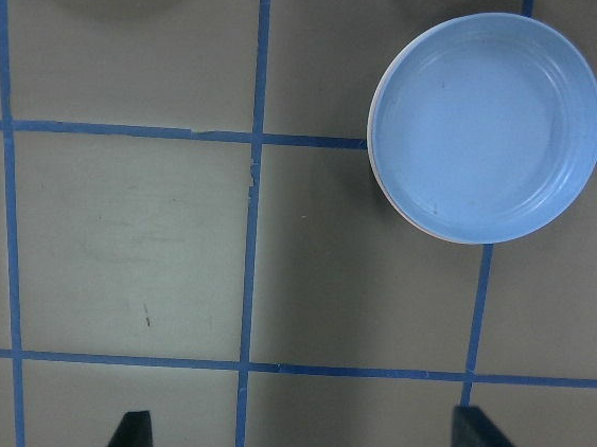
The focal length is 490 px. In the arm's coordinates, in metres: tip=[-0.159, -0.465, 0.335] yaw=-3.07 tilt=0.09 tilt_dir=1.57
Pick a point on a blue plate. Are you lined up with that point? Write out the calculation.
Blue plate: at (483, 119)
Where the gripper would land: (274, 232)
Error right in the image: about 0.198 m
Error up in the image: about 0.110 m
Image right, in the arm's axes = (cos(yaw), sin(yaw)) = (cos(-3.07), sin(-3.07)) = (-0.997, -0.072)
Image up, in the arm's axes = (-sin(yaw), cos(yaw)) = (0.072, -0.997)
Move = error right * image right + error up * image up = 0.198 * (-0.997, -0.072) + 0.110 * (0.072, -0.997) = (-0.189, -0.124) m
New position = tip + move = (-0.159, -0.465) + (-0.189, -0.124) = (-0.348, -0.589) m
Length of the move = sqrt((-0.189)^2 + (-0.124)^2) = 0.226 m
Lined up (within 0.02 m)? 0.226 >= 0.02, so no
